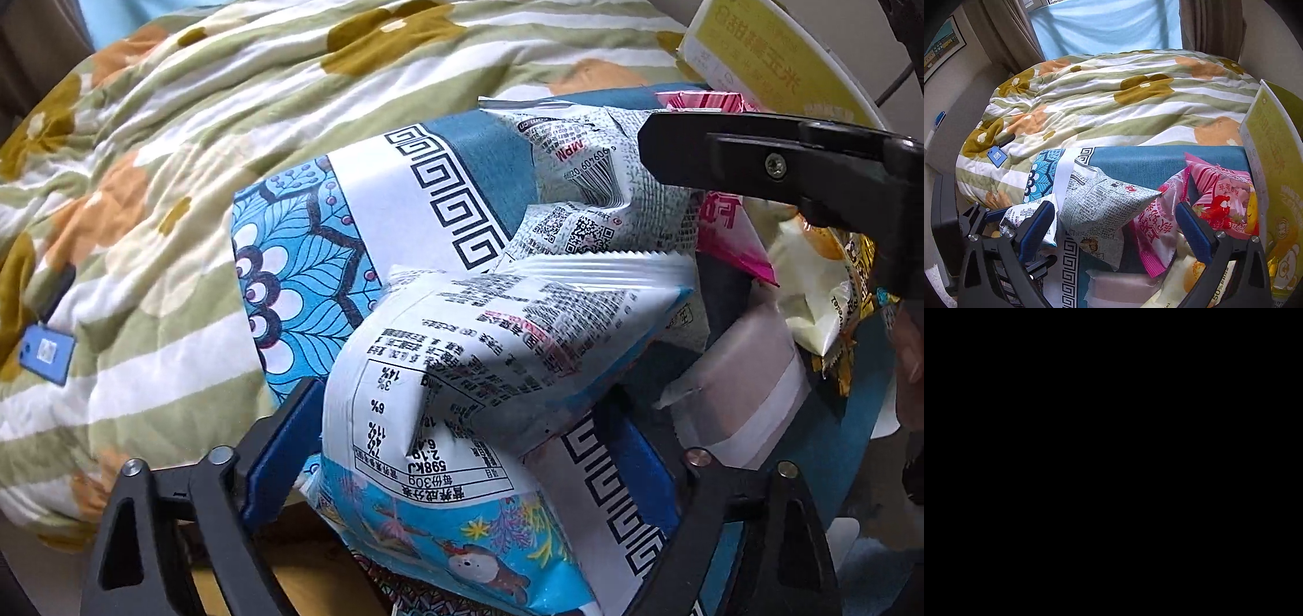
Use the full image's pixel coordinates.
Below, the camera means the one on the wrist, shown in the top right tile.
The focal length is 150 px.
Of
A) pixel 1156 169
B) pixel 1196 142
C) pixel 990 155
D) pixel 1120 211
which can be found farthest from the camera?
pixel 990 155

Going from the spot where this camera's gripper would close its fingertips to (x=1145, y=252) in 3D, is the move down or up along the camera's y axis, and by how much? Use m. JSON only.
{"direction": "down", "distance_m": 0.061}

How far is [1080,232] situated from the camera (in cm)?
12.9

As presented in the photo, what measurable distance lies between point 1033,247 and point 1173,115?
49.1cm

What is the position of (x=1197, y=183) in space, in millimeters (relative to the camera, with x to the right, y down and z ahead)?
(91, 25, 140)

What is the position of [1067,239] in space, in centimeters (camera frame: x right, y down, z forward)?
(-6.7, 11.2, 18.0)

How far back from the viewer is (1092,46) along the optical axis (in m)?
0.950

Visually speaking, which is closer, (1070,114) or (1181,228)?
(1181,228)

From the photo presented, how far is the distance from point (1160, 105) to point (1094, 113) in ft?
0.835

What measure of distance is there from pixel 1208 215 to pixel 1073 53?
56.64 inches

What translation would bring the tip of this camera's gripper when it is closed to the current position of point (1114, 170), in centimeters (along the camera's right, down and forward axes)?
(-0.1, -2.3, 8.9)

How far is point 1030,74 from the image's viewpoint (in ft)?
2.463

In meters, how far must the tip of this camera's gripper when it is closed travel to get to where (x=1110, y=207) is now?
0.013

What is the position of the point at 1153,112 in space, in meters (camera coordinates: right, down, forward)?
(0.134, -0.164, 0.462)

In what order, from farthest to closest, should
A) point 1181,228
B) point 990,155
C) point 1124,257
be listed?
point 990,155, point 1124,257, point 1181,228

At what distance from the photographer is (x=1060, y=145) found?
1.716ft

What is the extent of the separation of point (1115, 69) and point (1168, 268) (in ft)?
2.676

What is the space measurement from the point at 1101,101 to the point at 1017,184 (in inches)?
19.36

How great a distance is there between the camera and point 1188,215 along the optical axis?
8.5 cm

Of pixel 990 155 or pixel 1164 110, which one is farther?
pixel 990 155

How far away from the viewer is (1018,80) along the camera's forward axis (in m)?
0.726

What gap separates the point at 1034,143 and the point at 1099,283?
1.899ft

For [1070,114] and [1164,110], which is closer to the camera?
[1164,110]

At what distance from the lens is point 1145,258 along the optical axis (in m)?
0.126

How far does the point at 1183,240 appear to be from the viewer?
0.113 meters

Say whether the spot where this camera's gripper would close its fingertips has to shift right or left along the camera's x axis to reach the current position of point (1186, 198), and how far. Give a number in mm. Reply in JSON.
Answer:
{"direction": "right", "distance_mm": 76}

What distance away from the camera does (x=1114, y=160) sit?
22.9 centimetres
